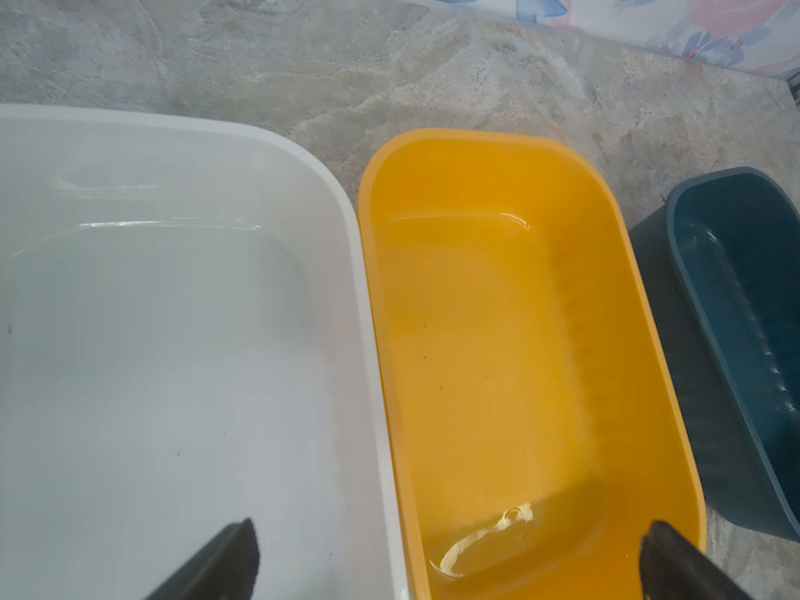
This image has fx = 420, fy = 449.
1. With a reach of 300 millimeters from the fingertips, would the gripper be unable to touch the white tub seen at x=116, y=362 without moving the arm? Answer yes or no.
No
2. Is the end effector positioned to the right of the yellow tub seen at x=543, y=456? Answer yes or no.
No
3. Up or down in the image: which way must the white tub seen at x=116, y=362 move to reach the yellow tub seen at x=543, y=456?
Down
